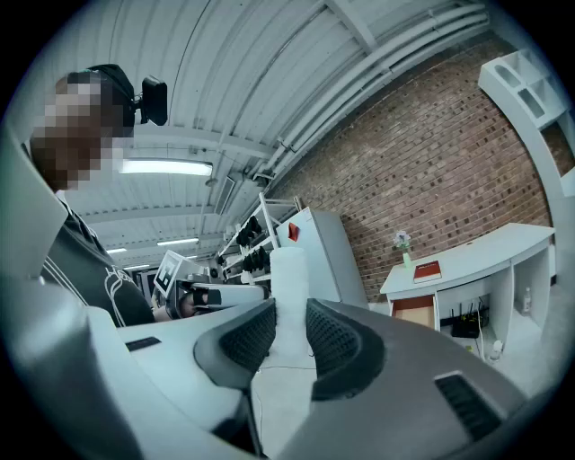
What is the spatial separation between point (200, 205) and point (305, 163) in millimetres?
2641

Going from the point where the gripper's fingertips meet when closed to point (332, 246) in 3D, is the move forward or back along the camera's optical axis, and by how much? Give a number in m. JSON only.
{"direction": "forward", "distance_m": 1.150}

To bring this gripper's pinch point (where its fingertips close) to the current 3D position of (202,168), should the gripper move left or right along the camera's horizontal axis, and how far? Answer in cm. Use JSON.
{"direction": "left", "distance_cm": 117.5}

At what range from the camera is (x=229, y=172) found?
2.347m

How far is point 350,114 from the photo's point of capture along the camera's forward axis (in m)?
1.354

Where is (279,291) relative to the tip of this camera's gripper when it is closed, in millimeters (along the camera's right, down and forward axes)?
(-1, -2, 0)

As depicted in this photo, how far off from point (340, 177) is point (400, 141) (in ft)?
2.669

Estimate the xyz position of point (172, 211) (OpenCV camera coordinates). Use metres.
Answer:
(-2.706, -0.439, 2.515)

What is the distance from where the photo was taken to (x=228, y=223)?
13.726 feet

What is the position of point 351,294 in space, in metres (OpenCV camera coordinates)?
(0.617, 0.637, 1.217)

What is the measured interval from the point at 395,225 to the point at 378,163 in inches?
27.41

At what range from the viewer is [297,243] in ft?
4.398

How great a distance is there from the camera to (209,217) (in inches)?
141.03

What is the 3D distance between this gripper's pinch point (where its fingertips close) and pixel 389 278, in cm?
123.6

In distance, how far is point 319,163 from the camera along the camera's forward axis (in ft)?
5.963

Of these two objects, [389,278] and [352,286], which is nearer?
[389,278]

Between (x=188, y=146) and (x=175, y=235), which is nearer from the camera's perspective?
(x=188, y=146)

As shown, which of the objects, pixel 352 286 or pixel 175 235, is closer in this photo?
pixel 352 286

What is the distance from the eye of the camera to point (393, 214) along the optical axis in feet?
3.910

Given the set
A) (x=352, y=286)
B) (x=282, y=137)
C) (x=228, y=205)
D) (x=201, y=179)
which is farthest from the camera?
(x=228, y=205)

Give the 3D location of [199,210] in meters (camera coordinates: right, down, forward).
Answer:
(-2.211, -0.491, 2.948)

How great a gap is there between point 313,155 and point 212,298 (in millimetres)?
2159

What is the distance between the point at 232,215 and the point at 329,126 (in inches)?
112.43

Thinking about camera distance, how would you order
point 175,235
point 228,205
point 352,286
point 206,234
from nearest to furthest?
1. point 352,286
2. point 228,205
3. point 175,235
4. point 206,234

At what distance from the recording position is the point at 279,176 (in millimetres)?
2432

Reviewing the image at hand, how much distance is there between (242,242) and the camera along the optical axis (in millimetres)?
2126

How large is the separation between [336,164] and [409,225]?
112.7 centimetres
